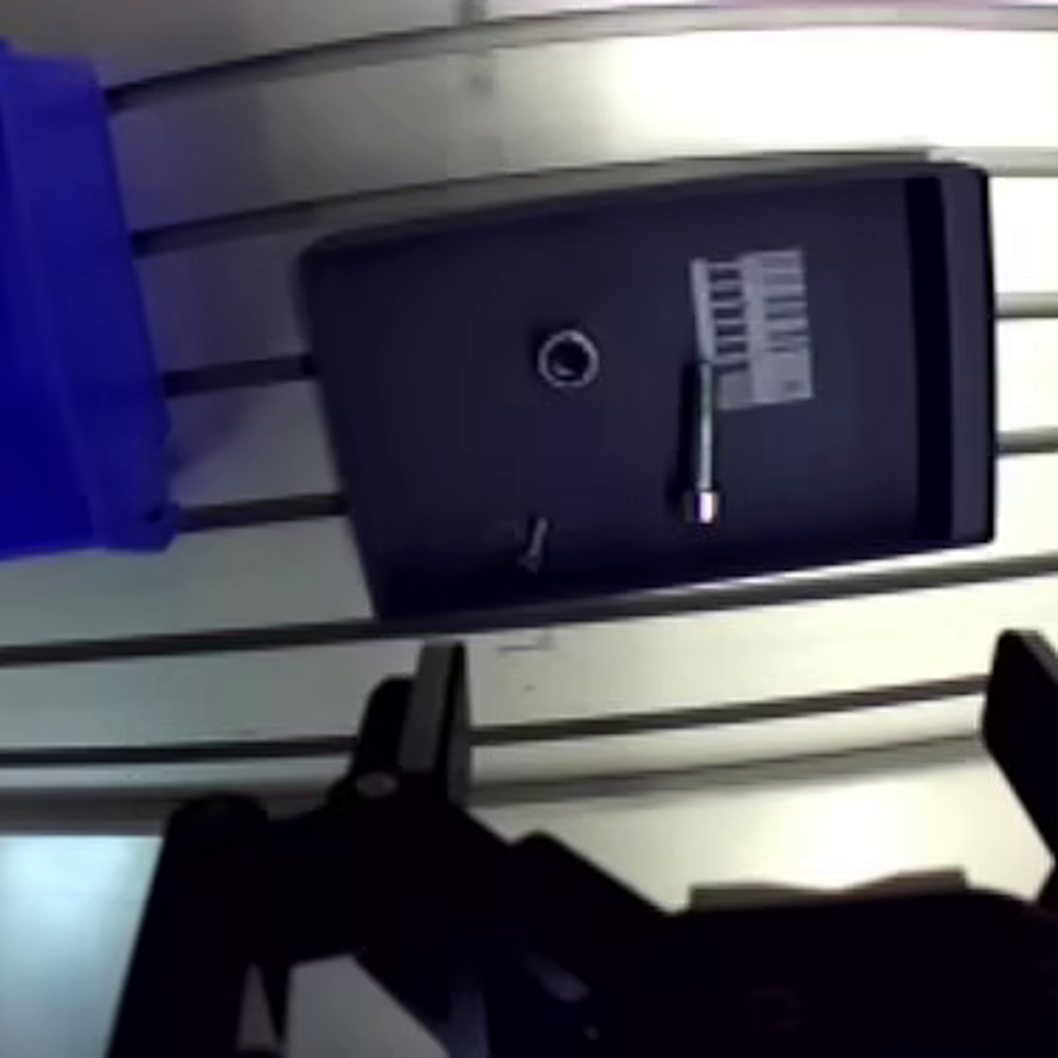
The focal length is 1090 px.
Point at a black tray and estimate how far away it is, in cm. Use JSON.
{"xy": [879, 423], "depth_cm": 34.9}
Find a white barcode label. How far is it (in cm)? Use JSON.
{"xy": [749, 291], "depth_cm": 33.2}
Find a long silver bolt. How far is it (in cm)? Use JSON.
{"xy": [699, 451], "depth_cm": 34.4}
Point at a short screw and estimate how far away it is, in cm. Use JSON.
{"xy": [533, 541], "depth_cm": 36.2}
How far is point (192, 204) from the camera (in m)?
0.327
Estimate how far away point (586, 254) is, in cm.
32.8
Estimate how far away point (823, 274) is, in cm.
32.9
